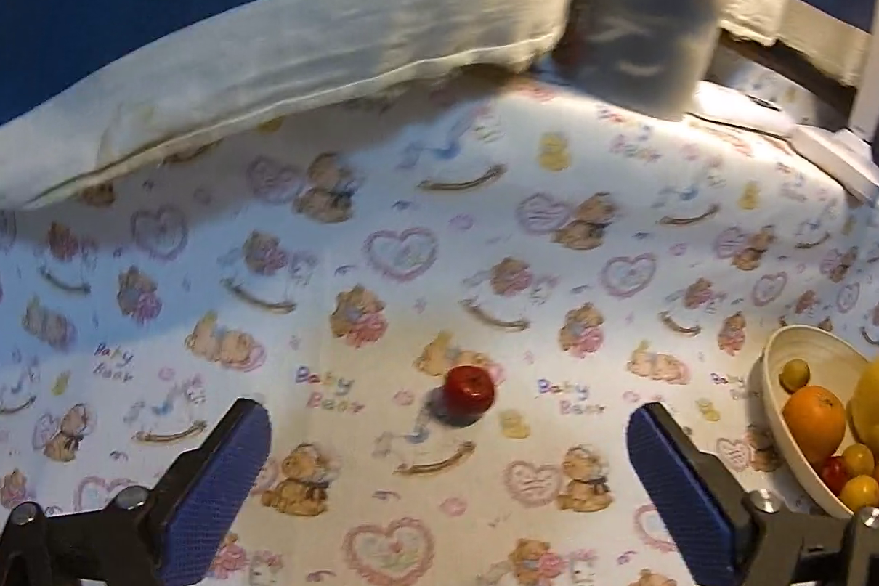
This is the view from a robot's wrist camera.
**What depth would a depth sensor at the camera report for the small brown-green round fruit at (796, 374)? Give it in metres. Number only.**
0.241

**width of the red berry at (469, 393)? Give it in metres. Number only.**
0.026

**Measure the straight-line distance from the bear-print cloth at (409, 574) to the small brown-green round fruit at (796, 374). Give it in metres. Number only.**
0.286

